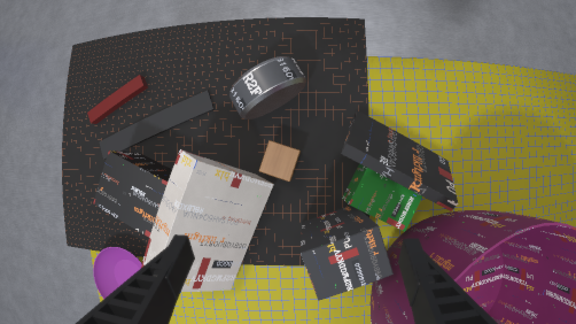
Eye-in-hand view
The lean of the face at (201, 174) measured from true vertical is 38°.
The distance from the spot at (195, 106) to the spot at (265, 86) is 5.1 inches.
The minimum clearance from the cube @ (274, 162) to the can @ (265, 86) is 1.3 inches.
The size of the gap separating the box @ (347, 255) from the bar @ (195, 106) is 7.1 inches.
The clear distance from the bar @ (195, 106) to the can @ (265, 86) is 1.6 inches.
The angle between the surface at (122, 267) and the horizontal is 2°.
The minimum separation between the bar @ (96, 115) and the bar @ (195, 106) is 1.2 inches.
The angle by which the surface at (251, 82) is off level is 16°.
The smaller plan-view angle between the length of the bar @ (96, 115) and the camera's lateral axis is 27°.
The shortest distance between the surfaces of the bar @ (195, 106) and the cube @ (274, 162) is 3.4 inches.
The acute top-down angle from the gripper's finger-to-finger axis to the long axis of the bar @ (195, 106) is 21°.
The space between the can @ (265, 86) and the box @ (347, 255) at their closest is 5.4 inches.
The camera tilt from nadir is 3°.
